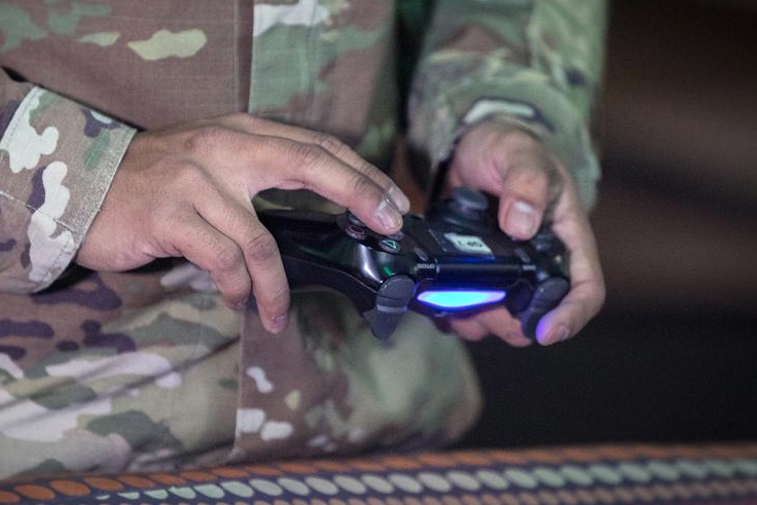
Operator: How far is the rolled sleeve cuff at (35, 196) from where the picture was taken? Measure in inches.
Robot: Approximately 29.1 in.
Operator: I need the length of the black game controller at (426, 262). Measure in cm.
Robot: Approximately 14.3 cm.
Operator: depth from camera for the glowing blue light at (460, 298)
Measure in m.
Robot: Approximately 0.735 m.
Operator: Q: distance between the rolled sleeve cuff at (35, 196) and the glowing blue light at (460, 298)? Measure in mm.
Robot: Approximately 220 mm.
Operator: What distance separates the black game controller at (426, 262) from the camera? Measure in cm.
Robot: Approximately 70.8 cm.
